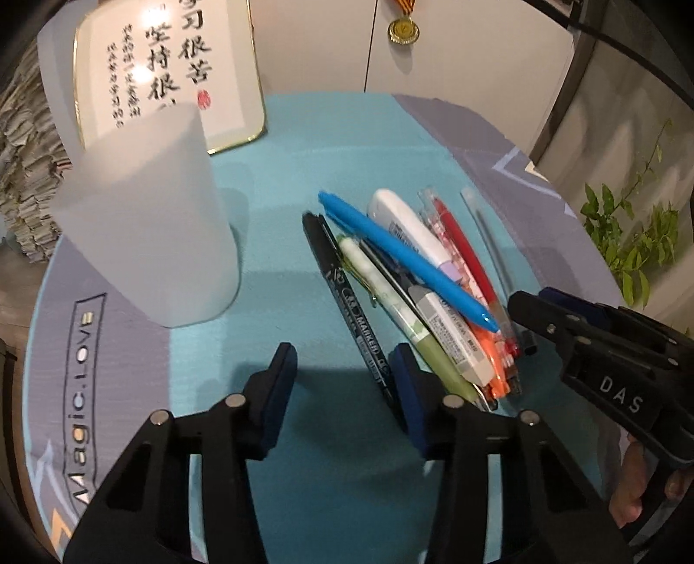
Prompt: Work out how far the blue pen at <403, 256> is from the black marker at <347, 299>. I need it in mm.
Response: About 38 mm

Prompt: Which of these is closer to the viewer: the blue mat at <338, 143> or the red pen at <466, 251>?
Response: The red pen

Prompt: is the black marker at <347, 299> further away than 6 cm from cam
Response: Yes

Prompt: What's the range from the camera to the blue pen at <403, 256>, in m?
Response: About 0.143 m

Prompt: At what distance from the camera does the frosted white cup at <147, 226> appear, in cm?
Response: About 7.0 cm

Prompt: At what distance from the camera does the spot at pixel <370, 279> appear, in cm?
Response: About 14.6 cm

